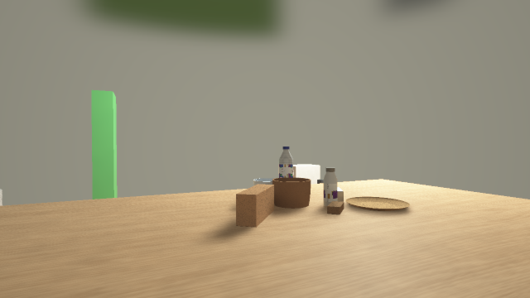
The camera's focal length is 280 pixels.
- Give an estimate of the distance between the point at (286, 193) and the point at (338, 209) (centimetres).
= 17.1
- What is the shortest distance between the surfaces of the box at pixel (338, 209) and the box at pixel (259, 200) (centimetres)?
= 16.1
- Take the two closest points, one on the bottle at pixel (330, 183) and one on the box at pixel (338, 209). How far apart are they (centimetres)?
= 1.8
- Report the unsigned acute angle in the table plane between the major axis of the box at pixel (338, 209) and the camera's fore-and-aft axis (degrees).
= 24
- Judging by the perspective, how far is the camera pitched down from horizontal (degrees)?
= 1
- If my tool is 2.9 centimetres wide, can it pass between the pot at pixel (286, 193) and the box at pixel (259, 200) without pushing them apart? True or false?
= True
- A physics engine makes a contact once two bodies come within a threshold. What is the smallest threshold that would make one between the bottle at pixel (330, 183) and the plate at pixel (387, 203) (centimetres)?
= 2.7
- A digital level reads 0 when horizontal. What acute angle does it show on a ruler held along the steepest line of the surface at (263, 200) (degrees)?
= 90
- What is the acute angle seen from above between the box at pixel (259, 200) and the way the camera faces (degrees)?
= 16
